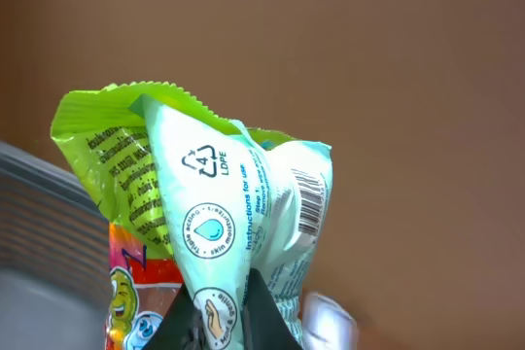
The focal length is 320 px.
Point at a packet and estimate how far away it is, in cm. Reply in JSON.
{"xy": [212, 186], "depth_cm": 8.3}
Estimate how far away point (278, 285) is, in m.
0.106
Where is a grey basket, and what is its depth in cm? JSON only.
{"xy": [12, 227], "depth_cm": 46.6}
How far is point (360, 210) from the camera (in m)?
0.614
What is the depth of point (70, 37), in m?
0.527
